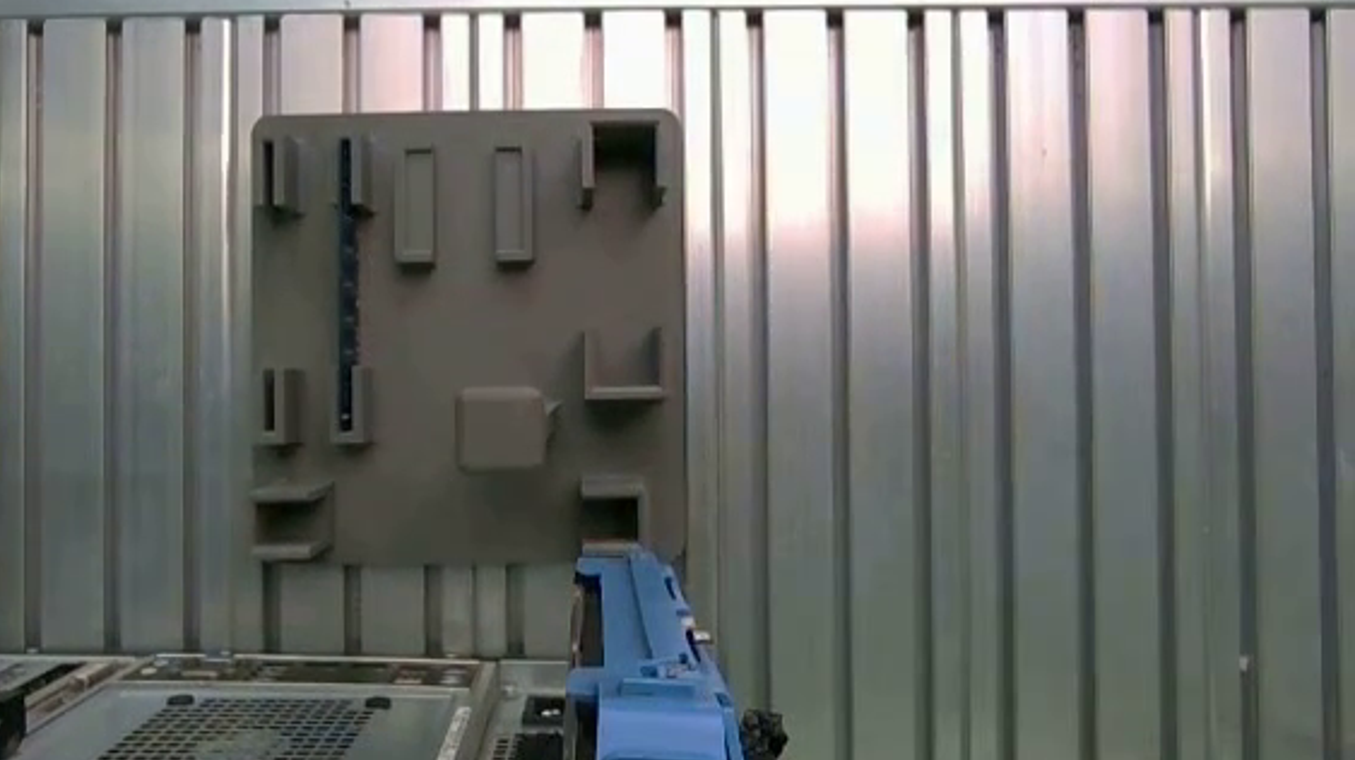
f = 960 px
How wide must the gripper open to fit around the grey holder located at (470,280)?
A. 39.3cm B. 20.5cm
B
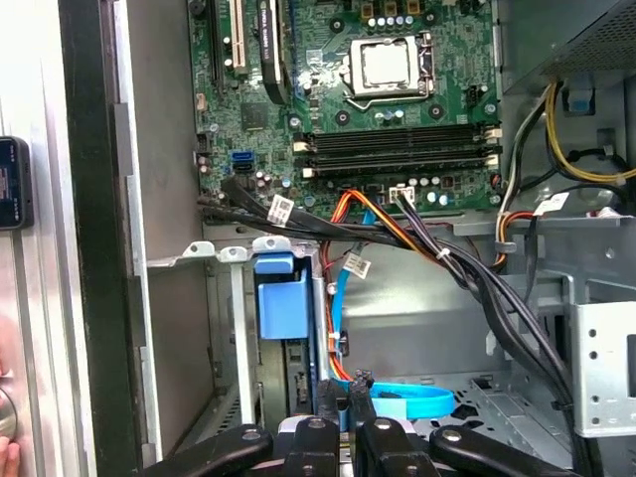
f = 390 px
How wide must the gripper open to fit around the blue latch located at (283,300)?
2.4cm
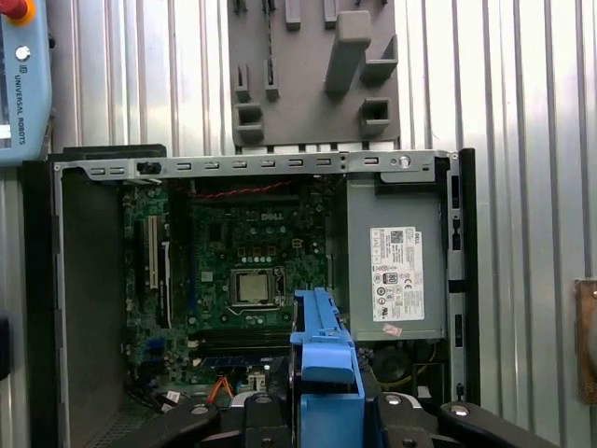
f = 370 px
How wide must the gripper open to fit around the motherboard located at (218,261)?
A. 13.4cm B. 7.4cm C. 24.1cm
C
